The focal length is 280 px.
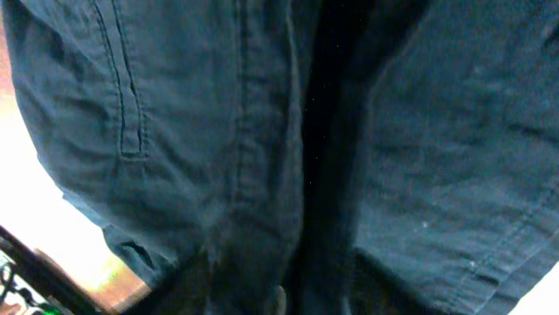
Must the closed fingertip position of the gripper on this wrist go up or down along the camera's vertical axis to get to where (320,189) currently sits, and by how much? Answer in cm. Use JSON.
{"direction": "up", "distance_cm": 2.0}

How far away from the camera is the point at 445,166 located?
12.4 centimetres

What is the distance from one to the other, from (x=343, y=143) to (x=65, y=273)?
0.44 m

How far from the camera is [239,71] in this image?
10.1 cm

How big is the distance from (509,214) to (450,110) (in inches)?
2.08

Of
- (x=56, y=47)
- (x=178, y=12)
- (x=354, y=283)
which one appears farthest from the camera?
(x=56, y=47)

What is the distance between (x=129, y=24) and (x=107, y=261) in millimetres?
292

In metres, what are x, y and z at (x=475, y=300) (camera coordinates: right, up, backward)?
(0.099, -0.072, -0.140)

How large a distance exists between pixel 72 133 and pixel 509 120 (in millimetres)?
188

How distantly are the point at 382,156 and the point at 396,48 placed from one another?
0.05 m

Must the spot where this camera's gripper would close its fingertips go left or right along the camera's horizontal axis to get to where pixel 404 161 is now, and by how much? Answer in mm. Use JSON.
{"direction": "right", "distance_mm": 58}

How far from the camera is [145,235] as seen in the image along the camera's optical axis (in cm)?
12.9

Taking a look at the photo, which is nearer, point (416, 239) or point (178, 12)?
point (178, 12)

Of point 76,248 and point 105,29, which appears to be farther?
point 76,248

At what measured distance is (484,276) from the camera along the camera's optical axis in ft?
0.44

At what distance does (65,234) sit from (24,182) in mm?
77

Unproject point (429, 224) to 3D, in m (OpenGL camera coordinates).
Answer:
(0.072, -0.032, -0.133)

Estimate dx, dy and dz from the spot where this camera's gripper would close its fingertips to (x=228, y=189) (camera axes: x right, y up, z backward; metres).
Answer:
(-0.019, 0.022, -0.019)

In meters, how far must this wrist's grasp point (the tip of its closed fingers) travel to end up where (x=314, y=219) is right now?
0.04

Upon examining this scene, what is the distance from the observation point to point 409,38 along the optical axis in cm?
10.7

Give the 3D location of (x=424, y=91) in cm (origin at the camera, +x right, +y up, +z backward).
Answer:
(6.0, 2.6, -11.4)

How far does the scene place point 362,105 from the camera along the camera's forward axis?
11.9 cm

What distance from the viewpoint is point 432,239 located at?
13.5cm

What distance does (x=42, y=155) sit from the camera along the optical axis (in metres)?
0.14

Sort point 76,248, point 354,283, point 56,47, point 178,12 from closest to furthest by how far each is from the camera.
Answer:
point 354,283, point 178,12, point 56,47, point 76,248

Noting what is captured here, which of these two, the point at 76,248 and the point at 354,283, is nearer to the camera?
the point at 354,283

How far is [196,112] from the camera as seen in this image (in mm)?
111
